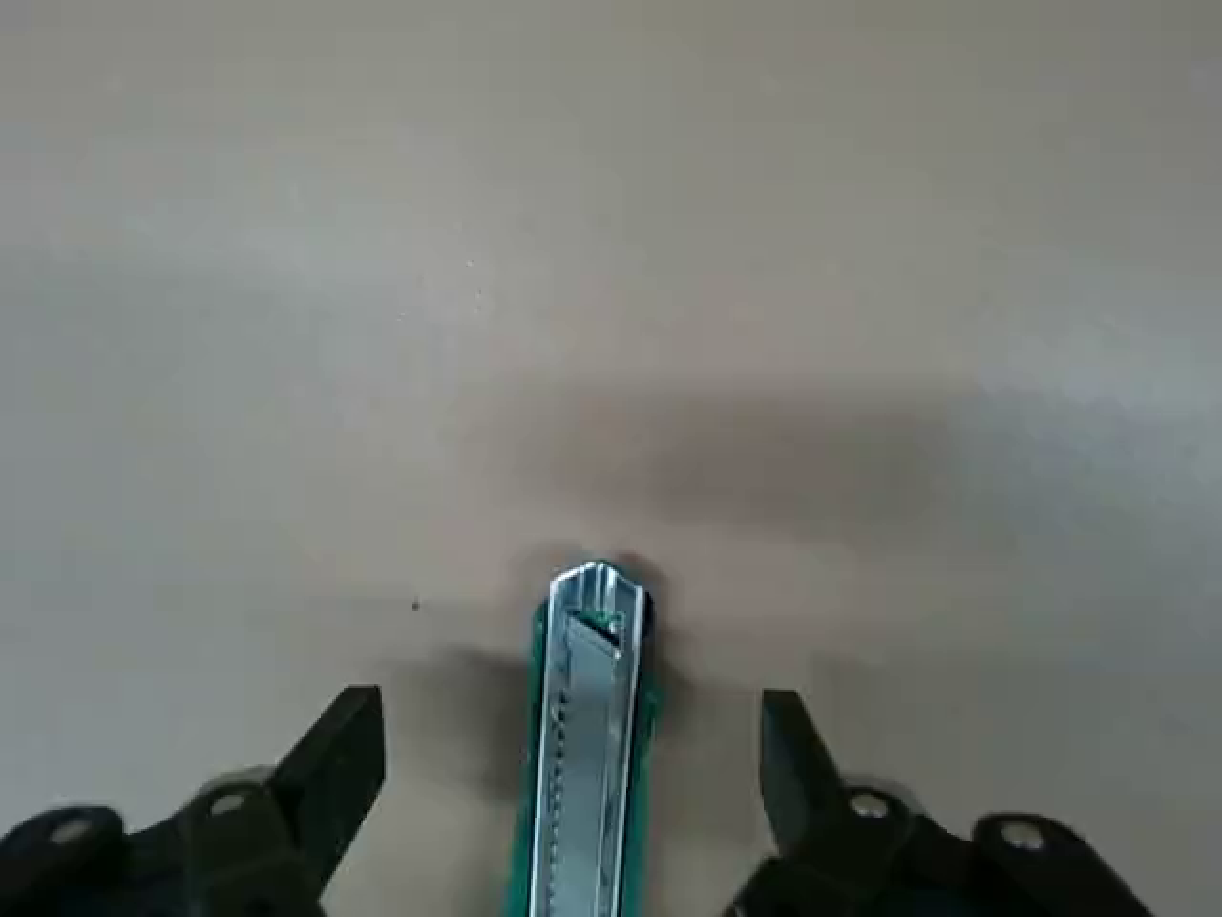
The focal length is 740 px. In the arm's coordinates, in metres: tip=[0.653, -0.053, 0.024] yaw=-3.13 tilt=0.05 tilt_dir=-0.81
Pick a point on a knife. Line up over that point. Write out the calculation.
Knife: pixel (596, 736)
Going straight down, the gripper lands at: (579, 693)
Error right in the image ~ 0.004 m
Error up in the image ~ -0.010 m
Image right, in the arm's axes = (cos(yaw), sin(yaw)) = (cos(-3.13), sin(-3.13)) = (-1.000, -0.012)
Image up, in the arm's axes = (-sin(yaw), cos(yaw)) = (0.012, -1.000)
Move = error right * image right + error up * image up = 0.004 * (-1.000, -0.012) + (-0.010) * (0.012, -1.000) = (-0.004, 0.010) m
Target = tip + move = (0.653, -0.053) + (-0.004, 0.010) = (0.649, -0.043) m
Length of the move = sqrt((-0.004)**2 + 0.010**2) = 0.011 m
Lined up already (within 0.02 m)? 0.011 < 0.02, so yes
